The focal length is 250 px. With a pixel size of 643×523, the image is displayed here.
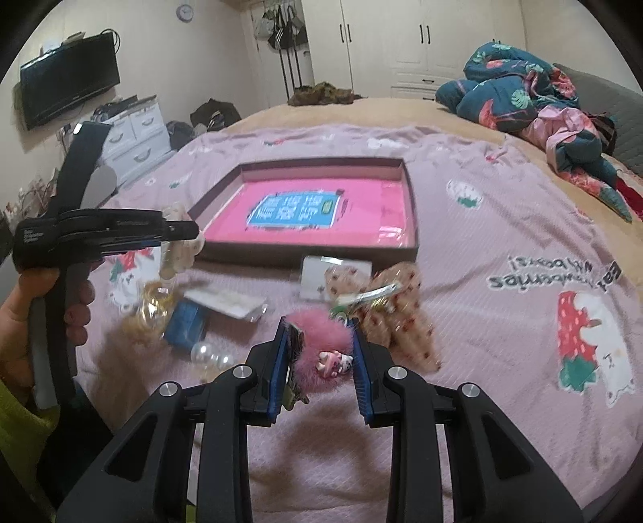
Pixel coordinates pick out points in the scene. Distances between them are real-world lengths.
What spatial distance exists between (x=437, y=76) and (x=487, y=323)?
2.693m

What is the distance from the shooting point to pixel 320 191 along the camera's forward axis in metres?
0.375

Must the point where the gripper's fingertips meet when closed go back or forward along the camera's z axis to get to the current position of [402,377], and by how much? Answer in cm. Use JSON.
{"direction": "back", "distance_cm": 5.9}

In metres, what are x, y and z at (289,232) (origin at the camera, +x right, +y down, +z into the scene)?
(-0.038, -0.040, 0.311)

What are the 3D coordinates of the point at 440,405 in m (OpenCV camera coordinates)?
(0.038, 0.044, 0.061)

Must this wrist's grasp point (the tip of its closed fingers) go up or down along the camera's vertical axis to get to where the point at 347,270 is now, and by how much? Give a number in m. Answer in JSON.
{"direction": "up", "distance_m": 0.031}

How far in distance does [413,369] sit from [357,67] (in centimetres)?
272.9

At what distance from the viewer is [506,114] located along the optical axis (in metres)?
0.648

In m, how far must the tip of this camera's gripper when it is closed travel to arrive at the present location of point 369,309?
0.047

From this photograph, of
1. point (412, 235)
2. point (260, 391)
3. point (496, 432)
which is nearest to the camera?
point (496, 432)

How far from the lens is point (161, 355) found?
7.46 inches

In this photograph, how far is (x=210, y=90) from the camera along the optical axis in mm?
1970

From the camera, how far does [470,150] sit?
1.487 feet

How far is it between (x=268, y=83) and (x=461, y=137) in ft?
10.600

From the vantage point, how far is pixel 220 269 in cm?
27.5

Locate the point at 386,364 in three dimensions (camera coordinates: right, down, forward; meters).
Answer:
(0.024, 0.036, 0.081)

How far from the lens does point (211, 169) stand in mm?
517

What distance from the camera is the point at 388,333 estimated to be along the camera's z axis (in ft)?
0.514

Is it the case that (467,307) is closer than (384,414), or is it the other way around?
(384,414)

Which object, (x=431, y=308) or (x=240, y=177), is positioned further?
(x=240, y=177)

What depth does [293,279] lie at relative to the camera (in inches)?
9.86

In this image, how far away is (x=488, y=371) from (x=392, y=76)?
269.9cm

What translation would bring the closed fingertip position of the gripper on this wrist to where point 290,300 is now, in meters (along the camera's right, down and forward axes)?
(-0.028, -0.002, 0.102)

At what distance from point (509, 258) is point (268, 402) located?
28.5 centimetres

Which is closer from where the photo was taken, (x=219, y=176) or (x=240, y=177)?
(x=240, y=177)

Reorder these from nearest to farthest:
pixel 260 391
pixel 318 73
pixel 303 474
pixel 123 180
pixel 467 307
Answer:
1. pixel 260 391
2. pixel 303 474
3. pixel 467 307
4. pixel 123 180
5. pixel 318 73
